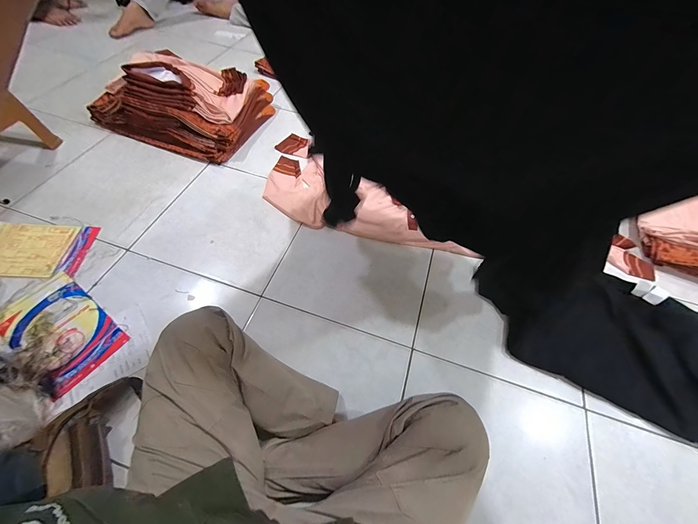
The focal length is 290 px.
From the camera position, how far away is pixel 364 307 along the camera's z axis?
0.771 meters

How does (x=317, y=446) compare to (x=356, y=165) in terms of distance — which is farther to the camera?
(x=356, y=165)

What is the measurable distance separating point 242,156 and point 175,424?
88.5cm

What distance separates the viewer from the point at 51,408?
59.2 cm

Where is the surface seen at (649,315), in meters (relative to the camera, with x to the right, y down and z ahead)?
(0.761, 0.135, 0.743)

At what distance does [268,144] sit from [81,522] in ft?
3.608

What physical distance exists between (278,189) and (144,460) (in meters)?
0.748

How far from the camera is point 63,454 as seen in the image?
48.9 centimetres

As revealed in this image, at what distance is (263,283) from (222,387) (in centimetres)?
32.8

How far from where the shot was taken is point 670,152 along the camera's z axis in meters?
0.475

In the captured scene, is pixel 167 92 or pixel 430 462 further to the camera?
pixel 167 92

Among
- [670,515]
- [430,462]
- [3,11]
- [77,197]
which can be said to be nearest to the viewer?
[3,11]

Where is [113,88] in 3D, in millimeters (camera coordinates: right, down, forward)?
(-810, -594, 1005)

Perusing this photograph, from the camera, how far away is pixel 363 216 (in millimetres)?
889

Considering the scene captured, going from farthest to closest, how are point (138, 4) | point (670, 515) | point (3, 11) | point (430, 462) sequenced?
point (138, 4)
point (670, 515)
point (430, 462)
point (3, 11)

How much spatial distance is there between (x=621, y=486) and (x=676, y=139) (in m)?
0.661

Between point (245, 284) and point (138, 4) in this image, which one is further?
point (138, 4)

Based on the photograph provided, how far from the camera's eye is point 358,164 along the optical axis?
61.3cm

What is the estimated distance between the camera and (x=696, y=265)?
33.29 inches

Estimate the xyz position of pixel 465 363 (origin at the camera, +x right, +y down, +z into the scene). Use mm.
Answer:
(276, 241, 695)

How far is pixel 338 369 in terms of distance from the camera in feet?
2.193

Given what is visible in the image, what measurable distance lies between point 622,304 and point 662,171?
41.4 centimetres

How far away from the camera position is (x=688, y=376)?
27.53 inches
